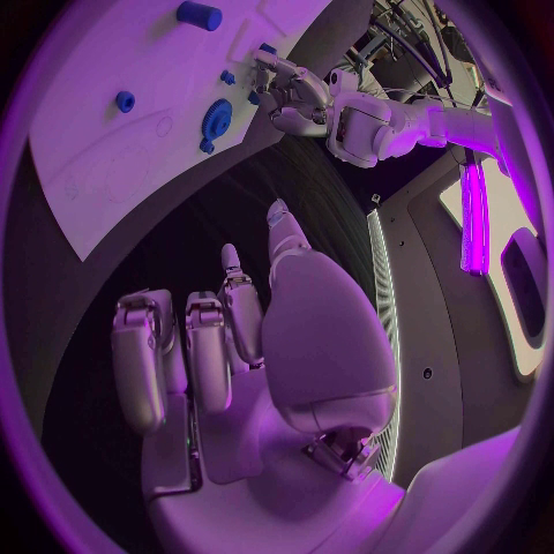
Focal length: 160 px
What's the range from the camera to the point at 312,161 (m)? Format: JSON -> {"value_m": 1.747}
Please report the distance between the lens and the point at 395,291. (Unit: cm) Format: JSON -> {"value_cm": 130.9}
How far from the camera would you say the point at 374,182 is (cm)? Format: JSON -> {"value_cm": 222.3}
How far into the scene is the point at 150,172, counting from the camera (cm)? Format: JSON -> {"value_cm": 15.3}
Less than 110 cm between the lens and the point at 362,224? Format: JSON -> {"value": false}
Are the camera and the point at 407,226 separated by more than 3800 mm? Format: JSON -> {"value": false}
